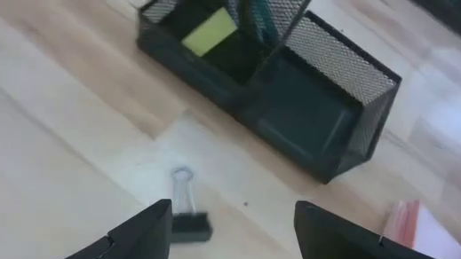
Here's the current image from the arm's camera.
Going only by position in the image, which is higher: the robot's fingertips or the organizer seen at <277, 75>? the organizer seen at <277, 75>
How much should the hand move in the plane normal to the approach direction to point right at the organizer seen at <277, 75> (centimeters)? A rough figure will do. 6 centimeters right / 4 centimeters up
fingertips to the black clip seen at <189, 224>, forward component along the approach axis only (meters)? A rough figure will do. about 0.08 meters
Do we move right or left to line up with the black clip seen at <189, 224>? left
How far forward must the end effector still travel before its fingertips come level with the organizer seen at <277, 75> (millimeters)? about 195 millimeters
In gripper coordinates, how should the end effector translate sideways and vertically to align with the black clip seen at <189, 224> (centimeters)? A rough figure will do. 2 centimeters left / 6 centimeters down
